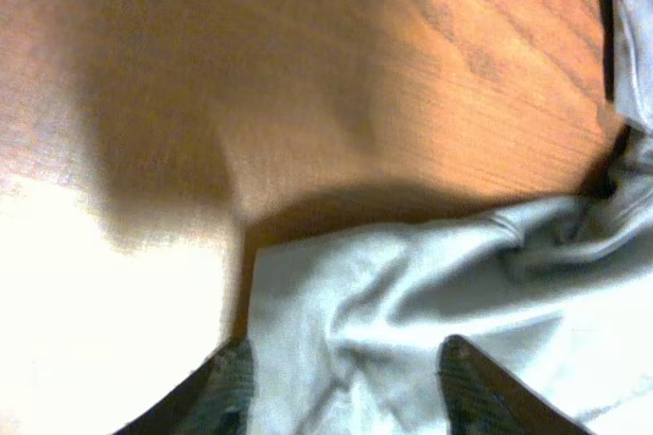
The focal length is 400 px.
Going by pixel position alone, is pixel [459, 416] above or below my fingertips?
Pixel [459, 416] appears below the fingertips in the 2D image.

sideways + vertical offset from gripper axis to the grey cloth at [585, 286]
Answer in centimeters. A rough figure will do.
Go 11 centimetres right and 4 centimetres down.

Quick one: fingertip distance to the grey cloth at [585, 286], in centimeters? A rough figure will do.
Looks like 15 centimetres.

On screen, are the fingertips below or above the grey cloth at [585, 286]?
The fingertips appear below the grey cloth at [585, 286] in the shot.

